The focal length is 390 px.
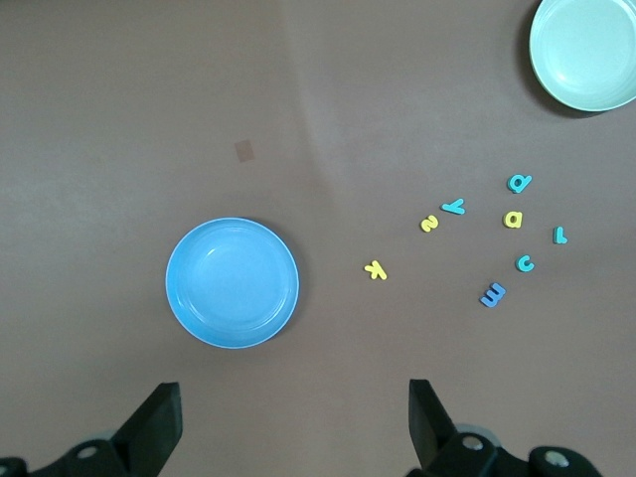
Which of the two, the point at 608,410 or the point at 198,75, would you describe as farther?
the point at 608,410

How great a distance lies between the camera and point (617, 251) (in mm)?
596

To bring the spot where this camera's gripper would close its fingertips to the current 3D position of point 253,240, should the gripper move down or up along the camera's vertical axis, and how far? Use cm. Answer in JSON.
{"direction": "up", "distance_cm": 6.5}

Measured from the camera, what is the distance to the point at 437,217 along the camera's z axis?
1.927ft

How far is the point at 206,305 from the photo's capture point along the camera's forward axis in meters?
0.59

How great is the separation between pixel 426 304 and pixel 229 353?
1.052 feet

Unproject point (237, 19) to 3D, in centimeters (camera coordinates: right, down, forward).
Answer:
(-12.1, -32.2, 55.0)

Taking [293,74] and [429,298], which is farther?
[429,298]

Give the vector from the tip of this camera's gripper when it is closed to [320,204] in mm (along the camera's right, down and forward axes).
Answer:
(9, -121, 419)

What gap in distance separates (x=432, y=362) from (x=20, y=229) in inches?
26.43

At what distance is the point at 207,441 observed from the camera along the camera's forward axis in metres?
0.62

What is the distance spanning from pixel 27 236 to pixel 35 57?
0.26 metres

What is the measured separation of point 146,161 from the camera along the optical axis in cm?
57.2

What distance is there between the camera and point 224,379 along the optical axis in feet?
2.01

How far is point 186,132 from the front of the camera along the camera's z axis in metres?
0.57

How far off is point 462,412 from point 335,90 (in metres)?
0.55

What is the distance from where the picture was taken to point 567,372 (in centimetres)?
61.8

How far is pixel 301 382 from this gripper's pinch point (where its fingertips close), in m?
0.48

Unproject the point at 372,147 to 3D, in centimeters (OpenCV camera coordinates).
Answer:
(7.6, -14.2, 57.4)

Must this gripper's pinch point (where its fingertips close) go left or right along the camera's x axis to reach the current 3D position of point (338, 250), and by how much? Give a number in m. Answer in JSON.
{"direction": "right", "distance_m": 0.037}

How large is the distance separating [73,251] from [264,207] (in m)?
0.30

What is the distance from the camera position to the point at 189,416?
61.8cm

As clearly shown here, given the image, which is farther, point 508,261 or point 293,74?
point 508,261

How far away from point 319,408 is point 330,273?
0.730 feet

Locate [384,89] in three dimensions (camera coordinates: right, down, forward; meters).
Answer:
(0.093, -0.225, 0.565)
